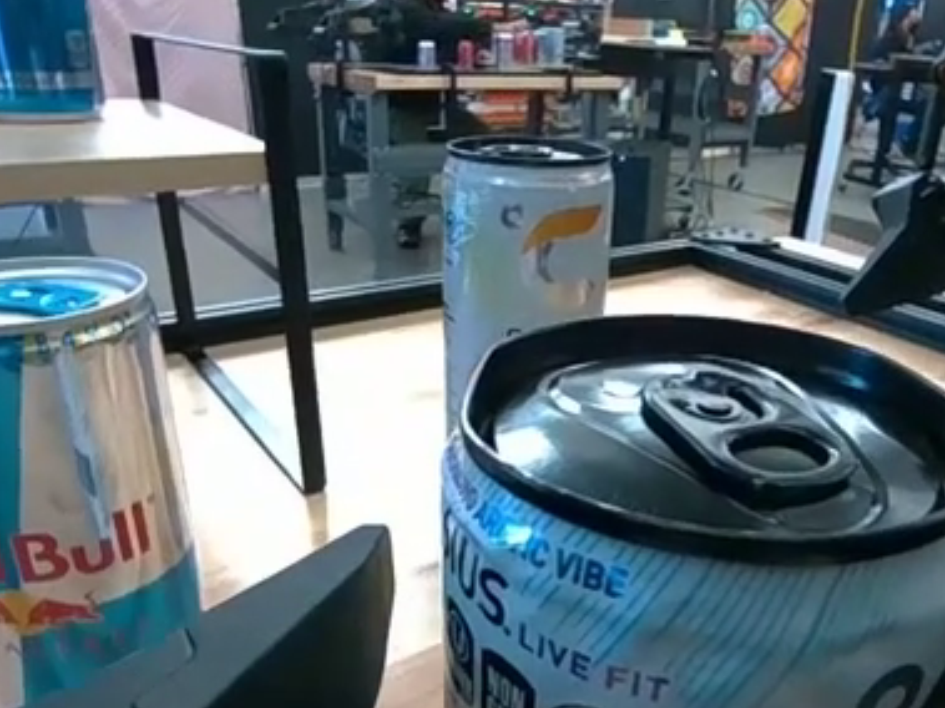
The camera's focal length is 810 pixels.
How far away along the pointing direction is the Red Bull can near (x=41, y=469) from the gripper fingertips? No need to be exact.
0.06 m

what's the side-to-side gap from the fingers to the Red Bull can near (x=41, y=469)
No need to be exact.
0.12 m to the left

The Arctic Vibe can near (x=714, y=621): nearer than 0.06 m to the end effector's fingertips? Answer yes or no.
Yes

